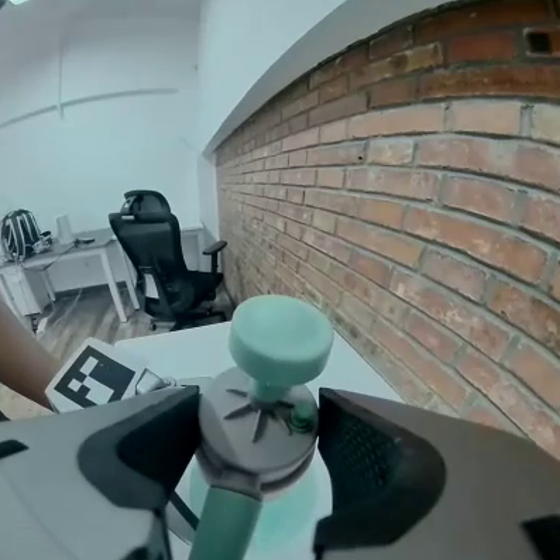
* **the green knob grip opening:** 3.4 cm
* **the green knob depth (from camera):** 6.6 cm
